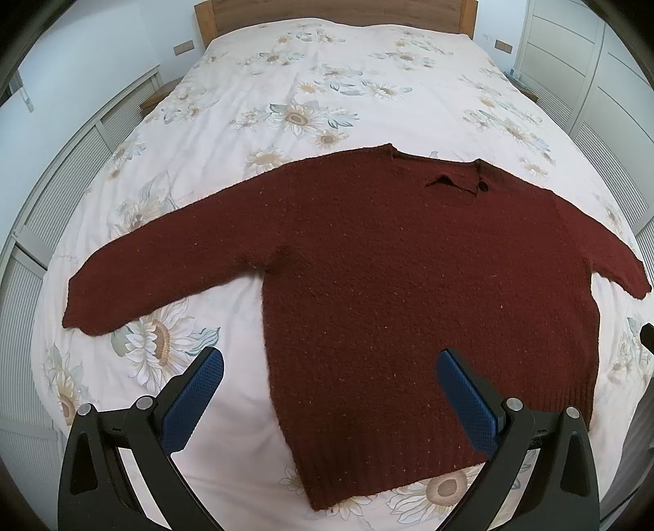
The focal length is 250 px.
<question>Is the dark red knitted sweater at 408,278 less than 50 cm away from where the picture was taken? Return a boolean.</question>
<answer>true</answer>
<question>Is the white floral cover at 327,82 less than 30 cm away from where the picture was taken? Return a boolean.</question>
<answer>false</answer>
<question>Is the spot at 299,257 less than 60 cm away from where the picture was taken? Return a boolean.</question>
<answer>true</answer>
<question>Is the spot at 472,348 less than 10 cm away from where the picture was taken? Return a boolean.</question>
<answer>false</answer>
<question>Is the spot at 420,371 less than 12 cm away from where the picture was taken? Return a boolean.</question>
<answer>false</answer>
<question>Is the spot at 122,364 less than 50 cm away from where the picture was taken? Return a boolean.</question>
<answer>true</answer>
